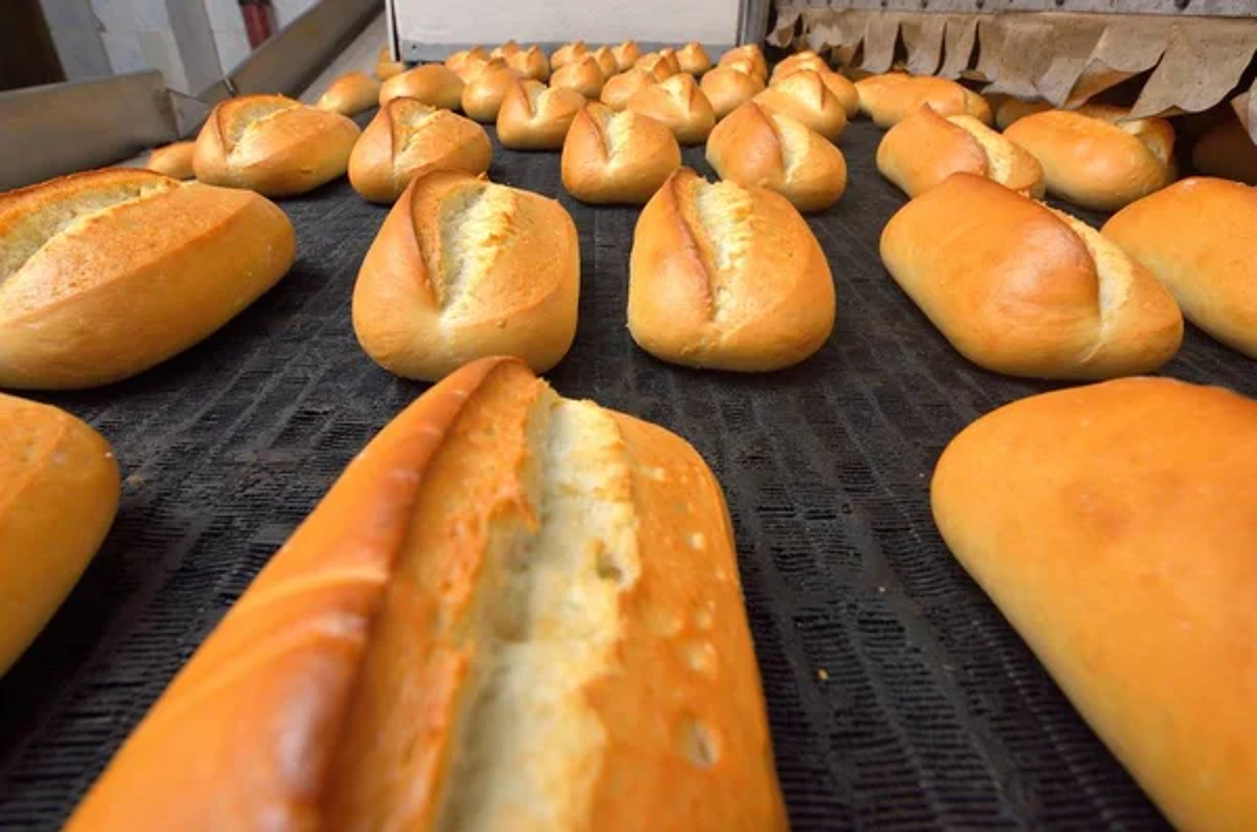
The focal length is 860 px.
Can you estimate how wide the bread roll seen at [1027, 286] actually is?
Options: 66 mm | 36 mm | 119 mm | 20 mm
66 mm
